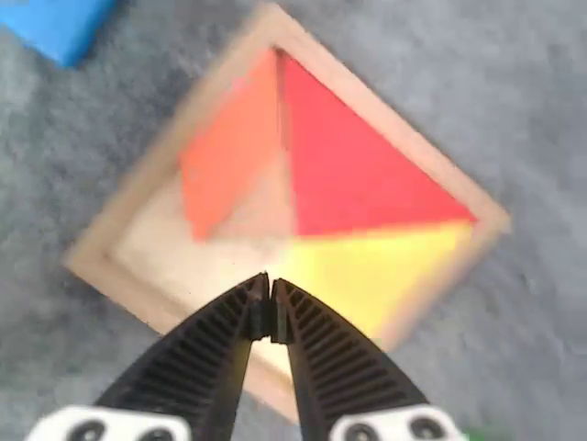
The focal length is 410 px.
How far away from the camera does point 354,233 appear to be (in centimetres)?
15.7

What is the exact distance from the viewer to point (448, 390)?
7.18 inches

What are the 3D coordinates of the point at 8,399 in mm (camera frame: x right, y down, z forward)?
(-123, 74, 171)

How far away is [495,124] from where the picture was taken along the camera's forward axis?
0.525ft

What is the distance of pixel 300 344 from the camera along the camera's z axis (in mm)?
98

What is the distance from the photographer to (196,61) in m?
0.15

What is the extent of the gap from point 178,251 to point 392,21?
0.386 ft

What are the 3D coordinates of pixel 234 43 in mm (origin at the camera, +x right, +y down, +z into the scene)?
(-25, -64, 150)

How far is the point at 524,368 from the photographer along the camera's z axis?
0.18 meters

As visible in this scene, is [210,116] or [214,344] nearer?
[214,344]

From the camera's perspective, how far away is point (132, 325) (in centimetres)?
16.9

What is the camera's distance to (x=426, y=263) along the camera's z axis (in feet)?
0.52

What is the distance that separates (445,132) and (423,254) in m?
0.05

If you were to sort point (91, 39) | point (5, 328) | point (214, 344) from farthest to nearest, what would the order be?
point (5, 328) → point (91, 39) → point (214, 344)

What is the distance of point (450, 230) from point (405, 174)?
0.03 m

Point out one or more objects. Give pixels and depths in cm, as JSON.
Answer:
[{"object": "yellow triangle", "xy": [376, 270], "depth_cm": 16.0}, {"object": "red triangle", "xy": [358, 165], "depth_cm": 15.2}, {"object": "square wooden tray", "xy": [181, 141], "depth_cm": 14.9}, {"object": "orange triangle", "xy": [234, 156], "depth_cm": 14.9}]

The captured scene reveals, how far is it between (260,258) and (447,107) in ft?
0.30

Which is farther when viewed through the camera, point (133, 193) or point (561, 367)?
point (561, 367)
